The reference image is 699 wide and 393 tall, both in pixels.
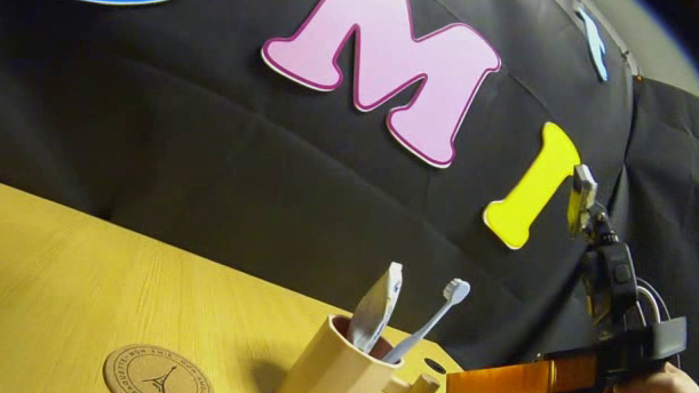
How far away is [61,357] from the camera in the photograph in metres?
0.17

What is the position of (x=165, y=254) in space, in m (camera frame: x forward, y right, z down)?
(0.473, -0.264, 0.091)

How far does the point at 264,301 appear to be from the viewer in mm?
500

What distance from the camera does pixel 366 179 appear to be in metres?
0.58

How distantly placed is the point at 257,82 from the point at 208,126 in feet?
0.32

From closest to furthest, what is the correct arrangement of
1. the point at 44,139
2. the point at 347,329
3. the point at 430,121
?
the point at 347,329 < the point at 44,139 < the point at 430,121

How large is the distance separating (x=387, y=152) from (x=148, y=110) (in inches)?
13.82

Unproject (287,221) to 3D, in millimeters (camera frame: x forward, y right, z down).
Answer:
(559, -95, 43)

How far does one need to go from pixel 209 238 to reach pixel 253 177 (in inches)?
5.09

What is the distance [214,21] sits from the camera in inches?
16.54

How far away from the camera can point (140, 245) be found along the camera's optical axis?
453 mm

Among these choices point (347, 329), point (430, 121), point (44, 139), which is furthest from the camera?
point (430, 121)

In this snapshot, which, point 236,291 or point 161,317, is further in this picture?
point 236,291

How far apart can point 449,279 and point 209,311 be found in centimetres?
50.0

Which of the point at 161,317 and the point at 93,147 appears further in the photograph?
the point at 93,147

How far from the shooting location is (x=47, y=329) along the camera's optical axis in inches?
7.30

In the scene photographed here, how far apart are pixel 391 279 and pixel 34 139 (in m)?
0.51

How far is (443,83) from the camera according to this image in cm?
56.9

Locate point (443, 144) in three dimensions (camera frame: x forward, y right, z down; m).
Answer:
(0.599, 0.161, -0.102)

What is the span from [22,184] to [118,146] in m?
0.18

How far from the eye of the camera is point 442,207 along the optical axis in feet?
2.11

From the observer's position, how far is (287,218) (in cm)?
55.7

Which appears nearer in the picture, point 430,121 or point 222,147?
point 222,147
